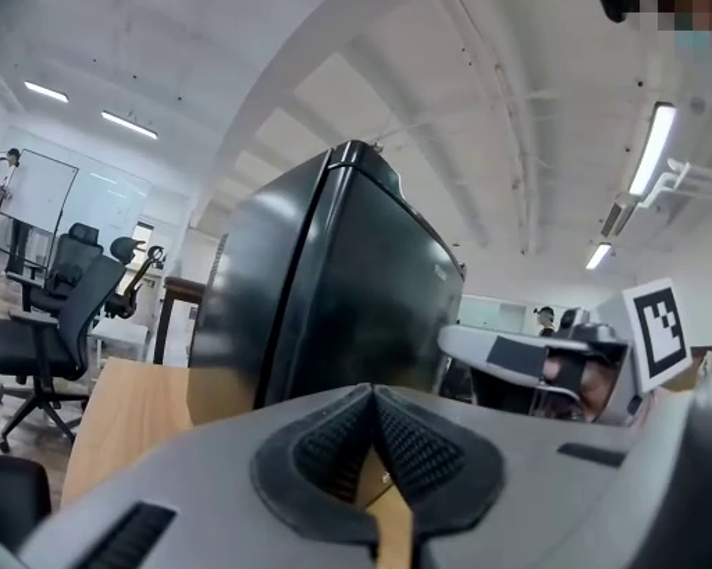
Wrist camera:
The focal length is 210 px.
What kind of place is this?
An office or lab room
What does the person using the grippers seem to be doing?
Working with a mini fridge
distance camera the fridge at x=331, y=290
Approximately 0.5 ft.
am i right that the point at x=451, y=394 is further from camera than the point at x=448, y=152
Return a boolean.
False
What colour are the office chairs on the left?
Black
